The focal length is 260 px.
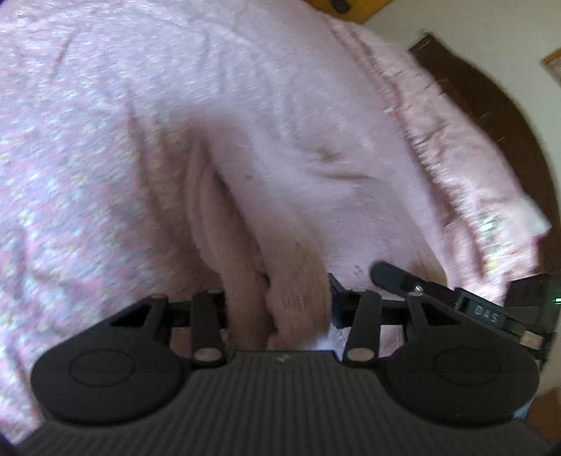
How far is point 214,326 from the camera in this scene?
73 millimetres

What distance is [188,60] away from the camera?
0.269 m

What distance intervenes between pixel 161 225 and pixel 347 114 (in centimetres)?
48.7

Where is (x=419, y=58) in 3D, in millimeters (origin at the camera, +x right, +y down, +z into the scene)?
(1135, -1346, 1690)

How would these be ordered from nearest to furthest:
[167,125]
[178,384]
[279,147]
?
[178,384] < [167,125] < [279,147]

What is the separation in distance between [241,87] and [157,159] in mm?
179

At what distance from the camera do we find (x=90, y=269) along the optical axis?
0.131m

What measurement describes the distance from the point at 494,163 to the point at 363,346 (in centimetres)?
134.1

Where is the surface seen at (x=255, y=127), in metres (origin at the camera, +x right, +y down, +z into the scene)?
(-0.036, -0.108, 0.297)

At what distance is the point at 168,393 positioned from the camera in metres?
0.045

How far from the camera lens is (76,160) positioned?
145 mm

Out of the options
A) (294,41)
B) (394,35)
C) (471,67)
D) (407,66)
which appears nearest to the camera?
(294,41)

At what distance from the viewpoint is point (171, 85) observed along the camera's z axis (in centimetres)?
23.6

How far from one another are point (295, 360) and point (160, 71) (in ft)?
0.980

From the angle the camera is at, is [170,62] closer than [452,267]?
Yes

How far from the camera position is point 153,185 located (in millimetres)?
185

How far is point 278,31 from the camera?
0.534m

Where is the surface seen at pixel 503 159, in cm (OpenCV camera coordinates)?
(118.1, -31.3, 101.9)

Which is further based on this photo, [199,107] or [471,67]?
[471,67]

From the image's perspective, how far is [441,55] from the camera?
150.8 cm

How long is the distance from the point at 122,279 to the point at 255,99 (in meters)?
0.278

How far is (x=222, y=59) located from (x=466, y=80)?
73.87 inches

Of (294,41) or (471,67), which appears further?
(471,67)
